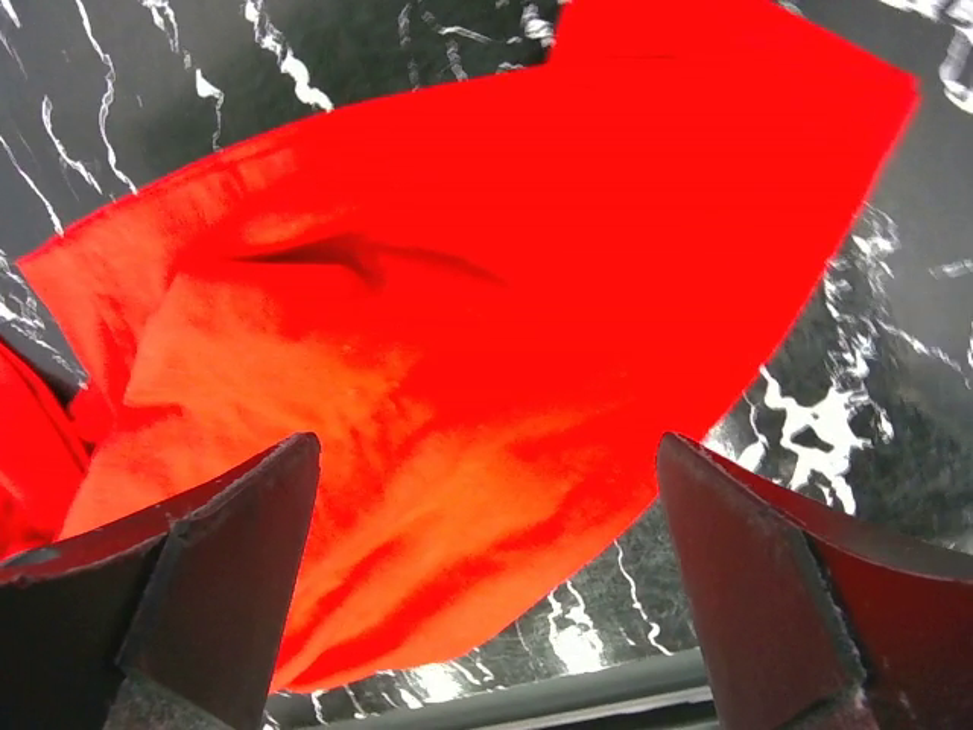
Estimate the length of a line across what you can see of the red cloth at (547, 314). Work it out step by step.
Actual size ≈ 34.8 cm
Opposite edges: (65, 520), (873, 176)
Size in pixels = sqrt((873 - 65)^2 + (520 - 176)^2) = 878 px
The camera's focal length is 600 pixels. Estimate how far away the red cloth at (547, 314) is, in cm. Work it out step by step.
Depth = focal length * actual size / size in pixels = 600 * 34.8 / 878 = 23.8 cm
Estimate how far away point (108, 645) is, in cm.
6.9
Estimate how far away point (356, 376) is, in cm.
24.2
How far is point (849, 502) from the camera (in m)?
0.245
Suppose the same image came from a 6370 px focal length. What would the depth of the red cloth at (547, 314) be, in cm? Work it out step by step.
Depth = focal length * actual size / size in pixels = 6370 * 34.8 / 878 = 252.5 cm
